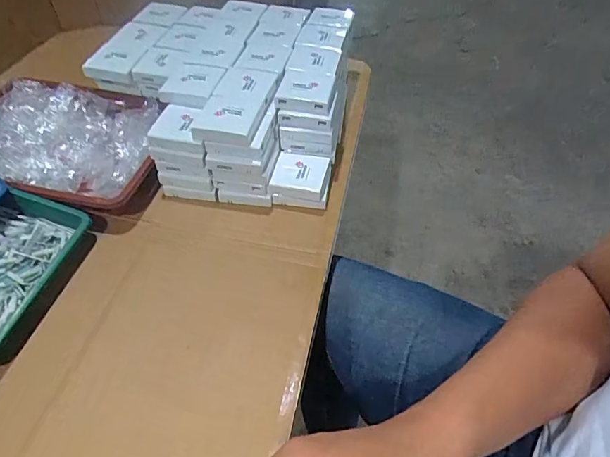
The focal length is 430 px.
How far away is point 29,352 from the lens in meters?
0.516

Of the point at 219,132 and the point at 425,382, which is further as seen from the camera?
the point at 219,132

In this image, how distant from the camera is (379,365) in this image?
19.84 inches

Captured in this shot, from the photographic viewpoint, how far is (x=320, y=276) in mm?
598

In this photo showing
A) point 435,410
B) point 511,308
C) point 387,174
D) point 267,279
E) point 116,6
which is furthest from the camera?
point 387,174

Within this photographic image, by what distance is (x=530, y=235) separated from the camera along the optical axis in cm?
166.7

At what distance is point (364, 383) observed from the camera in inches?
20.79

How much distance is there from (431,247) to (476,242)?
7.32 inches

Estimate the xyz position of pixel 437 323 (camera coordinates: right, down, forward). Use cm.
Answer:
(15.4, 11.0, 49.8)

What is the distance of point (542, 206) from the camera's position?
1834mm

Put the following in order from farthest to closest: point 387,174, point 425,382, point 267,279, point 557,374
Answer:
point 387,174
point 267,279
point 425,382
point 557,374

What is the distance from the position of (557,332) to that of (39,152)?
75.4 cm

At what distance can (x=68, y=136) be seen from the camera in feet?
2.359

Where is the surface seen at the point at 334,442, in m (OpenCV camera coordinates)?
(0.017, 0.123, 0.246)

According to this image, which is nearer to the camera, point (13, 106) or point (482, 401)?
point (482, 401)

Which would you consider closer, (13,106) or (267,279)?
(267,279)

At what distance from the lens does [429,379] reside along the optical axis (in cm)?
46.2

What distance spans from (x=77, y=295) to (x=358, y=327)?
0.371 metres

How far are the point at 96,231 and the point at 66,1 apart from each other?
67.8 centimetres

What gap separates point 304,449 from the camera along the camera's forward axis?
0.242 metres

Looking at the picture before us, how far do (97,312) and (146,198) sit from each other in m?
0.196

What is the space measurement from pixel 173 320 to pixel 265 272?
13.7 centimetres

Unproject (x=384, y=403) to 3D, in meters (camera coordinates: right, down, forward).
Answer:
(0.093, 0.202, 0.497)
